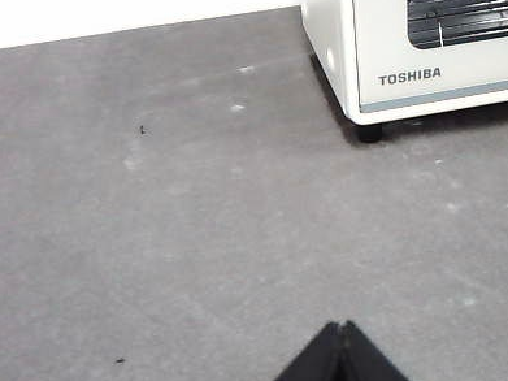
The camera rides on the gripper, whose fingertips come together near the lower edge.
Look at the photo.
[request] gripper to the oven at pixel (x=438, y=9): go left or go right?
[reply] right
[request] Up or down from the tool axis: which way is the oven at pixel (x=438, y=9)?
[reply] up
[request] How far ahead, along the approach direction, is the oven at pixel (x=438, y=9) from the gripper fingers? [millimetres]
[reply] roughly 276 millimetres
